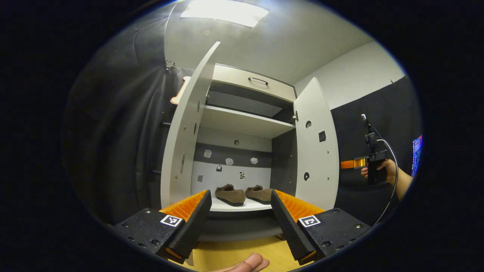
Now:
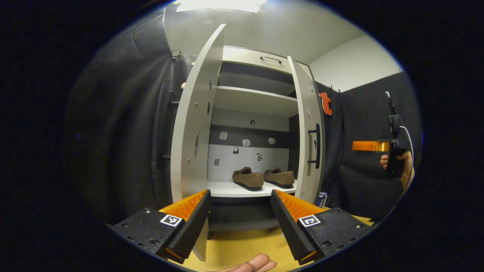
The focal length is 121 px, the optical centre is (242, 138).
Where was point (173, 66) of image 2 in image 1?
[165, 78]
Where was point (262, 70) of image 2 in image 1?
[248, 92]
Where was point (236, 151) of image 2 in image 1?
[220, 169]
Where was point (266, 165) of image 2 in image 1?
[248, 183]
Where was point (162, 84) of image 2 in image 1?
[152, 95]
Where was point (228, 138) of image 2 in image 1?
[212, 156]
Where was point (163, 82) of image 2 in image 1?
[154, 94]
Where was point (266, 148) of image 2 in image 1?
[248, 167]
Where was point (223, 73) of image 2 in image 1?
[211, 93]
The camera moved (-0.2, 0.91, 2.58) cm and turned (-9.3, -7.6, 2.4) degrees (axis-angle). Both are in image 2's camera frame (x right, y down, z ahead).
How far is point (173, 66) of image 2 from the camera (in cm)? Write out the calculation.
Match in image 1: (165, 78)
Lens distortion: too large to triangulate
Depth by eye ≈ 68.2 cm
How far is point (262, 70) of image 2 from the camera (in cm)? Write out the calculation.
Match in image 1: (248, 92)
Lens distortion: too large to triangulate
Depth by eye ≈ 50.0 cm
